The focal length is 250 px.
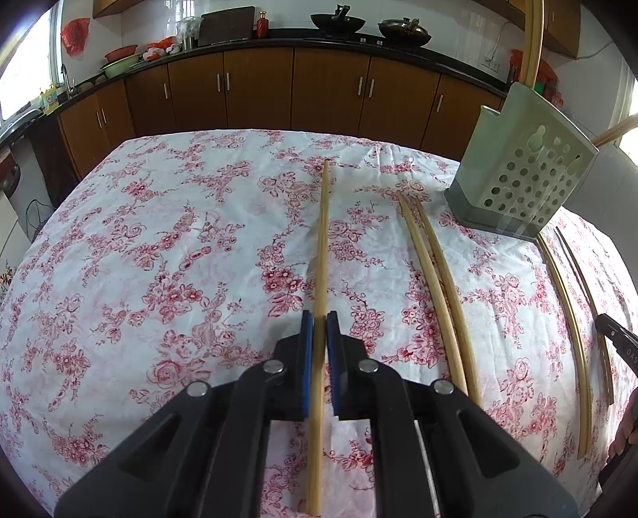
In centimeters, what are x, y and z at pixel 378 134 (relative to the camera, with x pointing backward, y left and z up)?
(-122.2, -34.2, 70.7)

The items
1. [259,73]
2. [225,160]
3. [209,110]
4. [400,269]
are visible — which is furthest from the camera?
[209,110]

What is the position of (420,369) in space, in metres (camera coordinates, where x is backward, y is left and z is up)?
(-0.117, -0.056, -0.061)

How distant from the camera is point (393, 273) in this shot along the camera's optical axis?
157 mm

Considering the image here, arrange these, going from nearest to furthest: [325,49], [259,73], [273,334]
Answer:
[273,334] < [325,49] < [259,73]

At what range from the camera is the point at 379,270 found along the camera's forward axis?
0.158 m

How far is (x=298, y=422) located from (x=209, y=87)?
4.957ft

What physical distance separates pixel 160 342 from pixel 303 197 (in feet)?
0.501

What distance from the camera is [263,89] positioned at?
1.048 m

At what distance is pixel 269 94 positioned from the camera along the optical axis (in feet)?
3.521

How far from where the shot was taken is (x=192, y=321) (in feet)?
0.402

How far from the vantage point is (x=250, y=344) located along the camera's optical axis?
12.0 centimetres

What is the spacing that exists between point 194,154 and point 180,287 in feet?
0.610

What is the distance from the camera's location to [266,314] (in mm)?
132

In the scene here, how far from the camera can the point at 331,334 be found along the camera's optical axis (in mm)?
98

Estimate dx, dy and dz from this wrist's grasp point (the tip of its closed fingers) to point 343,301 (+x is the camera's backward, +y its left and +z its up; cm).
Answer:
(-1.1, -1.5, 1.0)

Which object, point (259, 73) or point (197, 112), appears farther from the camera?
point (197, 112)

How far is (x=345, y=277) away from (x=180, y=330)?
104mm

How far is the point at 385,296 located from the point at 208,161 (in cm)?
22.2

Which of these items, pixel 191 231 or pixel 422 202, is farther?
pixel 422 202

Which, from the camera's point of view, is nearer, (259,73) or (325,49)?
(325,49)

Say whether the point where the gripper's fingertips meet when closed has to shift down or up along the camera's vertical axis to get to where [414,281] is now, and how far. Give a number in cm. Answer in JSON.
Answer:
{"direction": "up", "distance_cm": 2.1}

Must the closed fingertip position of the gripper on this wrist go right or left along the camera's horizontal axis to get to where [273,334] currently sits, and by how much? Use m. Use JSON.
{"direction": "left", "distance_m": 0.023}

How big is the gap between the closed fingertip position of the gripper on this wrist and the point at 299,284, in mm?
27

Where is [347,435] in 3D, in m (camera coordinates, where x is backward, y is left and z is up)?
(-0.094, -0.014, -0.084)

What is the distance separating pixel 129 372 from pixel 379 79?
1374 mm

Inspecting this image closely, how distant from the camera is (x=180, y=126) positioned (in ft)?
3.936
